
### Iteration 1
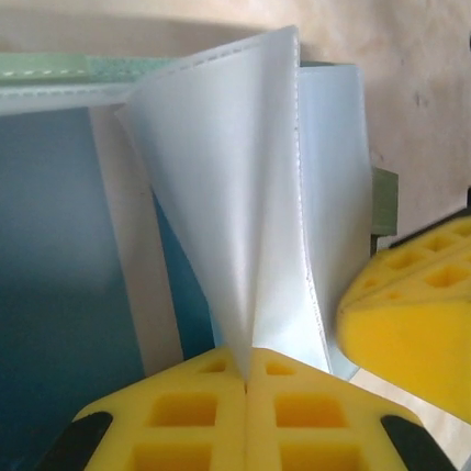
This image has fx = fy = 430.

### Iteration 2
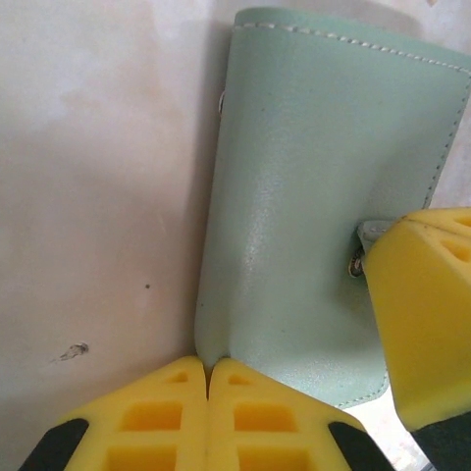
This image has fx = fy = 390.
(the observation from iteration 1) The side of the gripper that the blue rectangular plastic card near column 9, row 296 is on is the left.
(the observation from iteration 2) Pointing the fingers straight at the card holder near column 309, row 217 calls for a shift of 2.3 cm to the right and 3.8 cm up.
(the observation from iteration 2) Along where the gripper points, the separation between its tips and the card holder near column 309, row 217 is 1.1 cm.
